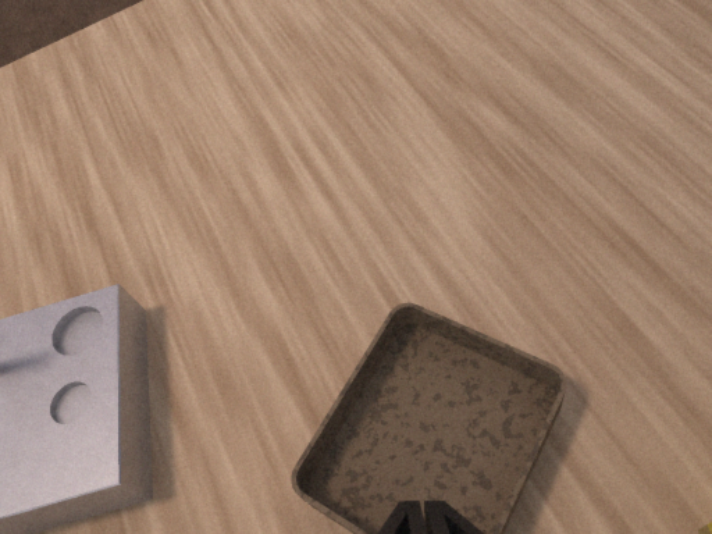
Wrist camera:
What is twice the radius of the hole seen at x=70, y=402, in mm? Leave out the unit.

15

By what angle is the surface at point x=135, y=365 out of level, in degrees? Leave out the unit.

90

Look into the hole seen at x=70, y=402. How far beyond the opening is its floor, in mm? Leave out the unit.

3

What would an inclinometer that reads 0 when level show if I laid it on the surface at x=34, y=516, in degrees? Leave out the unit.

89

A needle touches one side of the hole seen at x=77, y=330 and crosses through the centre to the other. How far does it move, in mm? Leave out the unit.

20

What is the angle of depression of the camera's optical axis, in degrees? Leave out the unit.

56

